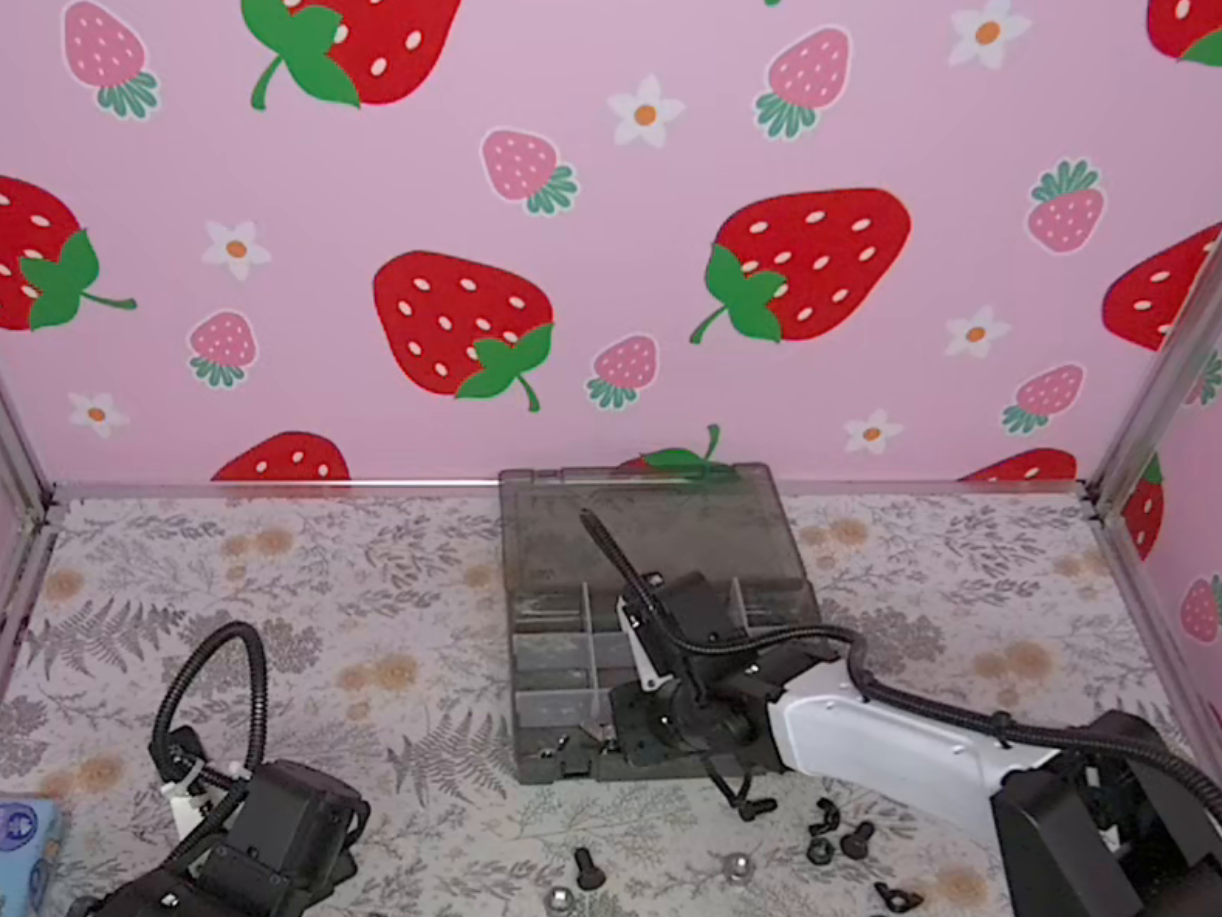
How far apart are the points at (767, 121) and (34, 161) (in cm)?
63.1
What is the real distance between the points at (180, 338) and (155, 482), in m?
0.208
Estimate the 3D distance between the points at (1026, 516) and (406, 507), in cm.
66.9
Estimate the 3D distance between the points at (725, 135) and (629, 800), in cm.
58.1
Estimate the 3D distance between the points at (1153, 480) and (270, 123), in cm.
96.3
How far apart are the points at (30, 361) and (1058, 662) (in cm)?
106.1
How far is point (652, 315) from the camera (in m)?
1.112
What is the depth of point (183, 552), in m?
1.186
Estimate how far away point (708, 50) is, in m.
0.917
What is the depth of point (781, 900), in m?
0.940
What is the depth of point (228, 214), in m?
1.022
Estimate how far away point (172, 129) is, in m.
0.965
